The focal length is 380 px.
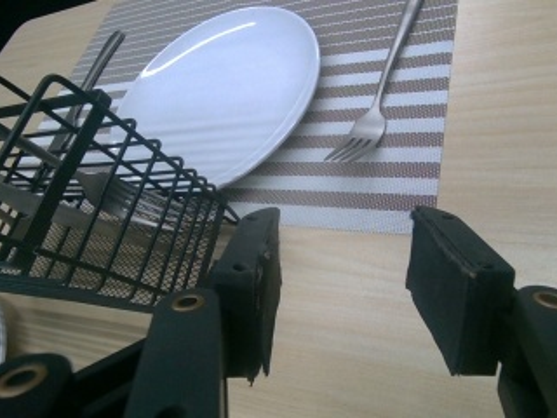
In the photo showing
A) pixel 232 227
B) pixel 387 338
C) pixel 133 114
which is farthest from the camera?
pixel 133 114

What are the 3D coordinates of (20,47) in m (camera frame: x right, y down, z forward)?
(-0.384, -0.241, 0.598)

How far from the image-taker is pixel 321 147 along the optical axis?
0.876ft

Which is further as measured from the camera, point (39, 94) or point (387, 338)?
point (387, 338)

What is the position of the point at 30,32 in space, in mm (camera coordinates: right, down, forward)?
(-377, -271, 610)

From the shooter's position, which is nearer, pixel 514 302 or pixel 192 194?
pixel 514 302

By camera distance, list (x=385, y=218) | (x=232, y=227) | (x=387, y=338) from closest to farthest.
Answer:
(x=387, y=338) < (x=385, y=218) < (x=232, y=227)

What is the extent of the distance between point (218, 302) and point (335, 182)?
187mm

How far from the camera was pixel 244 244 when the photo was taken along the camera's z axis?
0.286 ft

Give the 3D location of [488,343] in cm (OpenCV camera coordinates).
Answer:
(4.1, 2.7, 7.1)

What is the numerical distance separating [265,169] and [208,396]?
23.5cm

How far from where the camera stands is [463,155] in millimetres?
218

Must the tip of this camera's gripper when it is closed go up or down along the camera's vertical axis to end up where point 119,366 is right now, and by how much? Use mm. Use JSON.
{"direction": "down", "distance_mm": 20}

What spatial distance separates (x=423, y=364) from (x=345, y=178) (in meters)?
0.121

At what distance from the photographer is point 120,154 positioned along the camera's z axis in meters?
0.179

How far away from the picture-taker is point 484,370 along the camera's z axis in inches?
2.86

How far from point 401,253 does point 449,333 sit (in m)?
0.137

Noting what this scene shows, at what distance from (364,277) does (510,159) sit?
10.8 cm

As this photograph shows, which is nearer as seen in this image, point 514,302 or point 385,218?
point 514,302

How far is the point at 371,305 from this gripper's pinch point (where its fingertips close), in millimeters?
108

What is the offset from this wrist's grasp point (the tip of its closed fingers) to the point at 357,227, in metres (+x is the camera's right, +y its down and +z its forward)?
(0.030, 0.004, 0.117)

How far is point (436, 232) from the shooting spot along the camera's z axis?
3.36 inches

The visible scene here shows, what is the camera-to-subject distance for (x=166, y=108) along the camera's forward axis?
35.5 centimetres

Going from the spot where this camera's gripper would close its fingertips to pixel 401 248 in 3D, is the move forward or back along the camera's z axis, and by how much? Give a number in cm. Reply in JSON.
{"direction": "forward", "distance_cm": 9.9}

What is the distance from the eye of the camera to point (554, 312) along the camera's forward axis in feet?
0.197

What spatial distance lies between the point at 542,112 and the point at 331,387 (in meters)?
0.197

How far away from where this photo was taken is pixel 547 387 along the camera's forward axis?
0.050m
